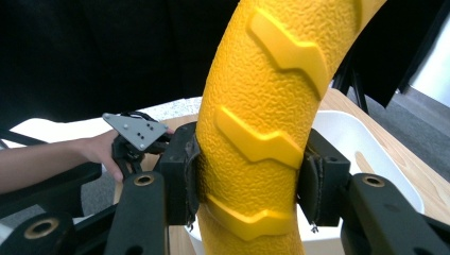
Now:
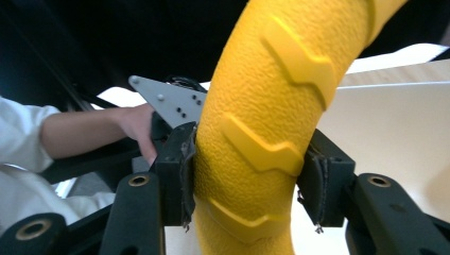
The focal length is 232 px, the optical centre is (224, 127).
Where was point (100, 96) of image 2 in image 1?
[14, 130]
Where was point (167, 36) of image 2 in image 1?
[96, 68]
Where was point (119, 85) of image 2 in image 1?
[38, 116]
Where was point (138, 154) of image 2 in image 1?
[90, 179]
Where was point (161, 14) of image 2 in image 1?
[90, 47]
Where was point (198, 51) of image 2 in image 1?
[129, 81]
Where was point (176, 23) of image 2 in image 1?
[106, 56]
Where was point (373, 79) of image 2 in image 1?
hidden
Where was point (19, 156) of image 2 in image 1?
out of view
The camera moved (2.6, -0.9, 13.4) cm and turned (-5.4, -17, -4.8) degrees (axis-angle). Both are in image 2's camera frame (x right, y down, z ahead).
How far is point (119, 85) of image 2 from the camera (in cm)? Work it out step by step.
Same point in image 1: (38, 116)
Lens distortion: small
Corrected for the turn = (38, 116) rotated by (5.4, 17, 4.8) degrees = (132, 87)
Disparity in x = 132 - 119 = 13 px
Pixels from centre = 132 - 224 = -92 px
Depth = (focal length × move right - pixels from centre × move ahead) / disparity = (232 × 2.6 - (-92) × 13.4) / 13 = (603.2 - (-1232.8)) / 13 = 1836 / 13 = 141.2 cm
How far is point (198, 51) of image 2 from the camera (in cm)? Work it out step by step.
Same point in image 1: (129, 81)
Lens distortion: small
Corrected for the turn = (129, 81) rotated by (5.4, 17, 4.8) degrees = (206, 57)
Disparity in x = 206 - 198 = 8 px, too small to triangulate
Estimated depth ≈ 120.3 cm
